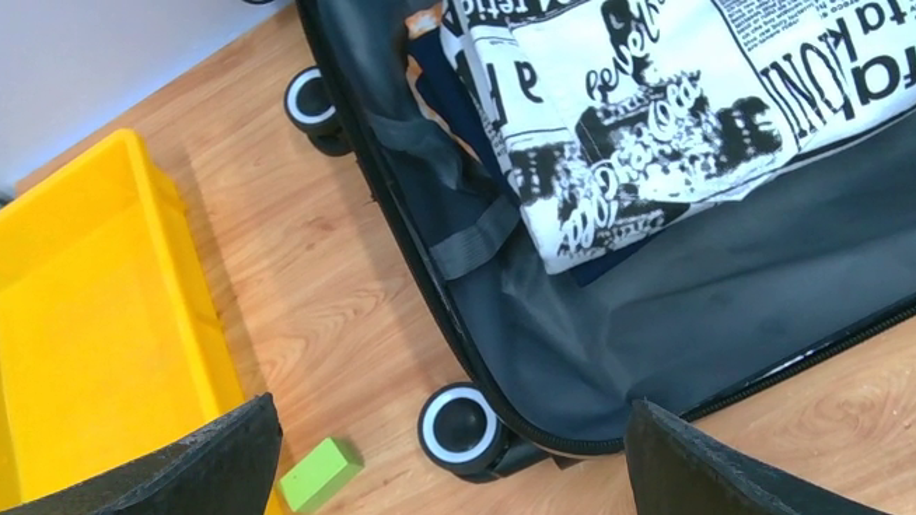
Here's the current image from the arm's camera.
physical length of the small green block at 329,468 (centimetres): 5.5
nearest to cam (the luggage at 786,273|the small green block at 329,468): luggage
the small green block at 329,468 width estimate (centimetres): 3.1
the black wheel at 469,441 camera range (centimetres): 34.3
